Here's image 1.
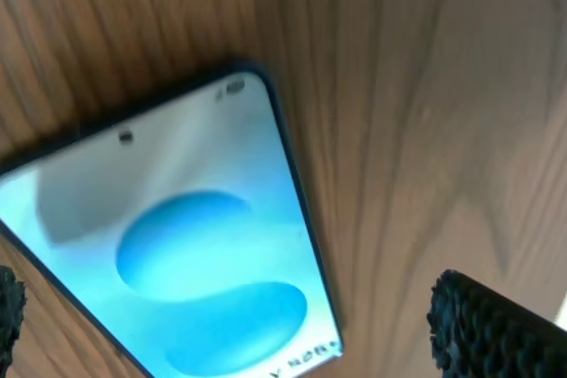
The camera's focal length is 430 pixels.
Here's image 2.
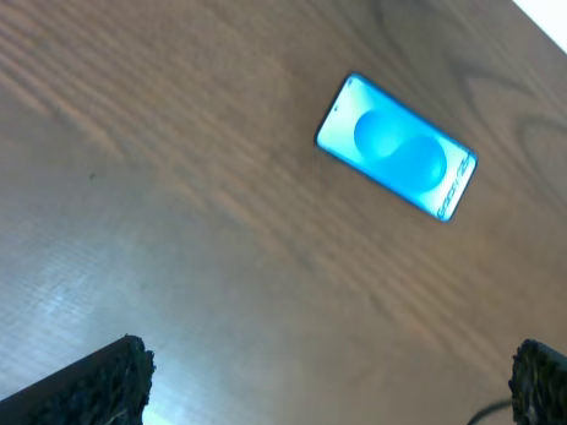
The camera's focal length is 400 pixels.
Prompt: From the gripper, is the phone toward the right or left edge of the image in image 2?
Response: right

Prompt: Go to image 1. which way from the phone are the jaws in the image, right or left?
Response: right

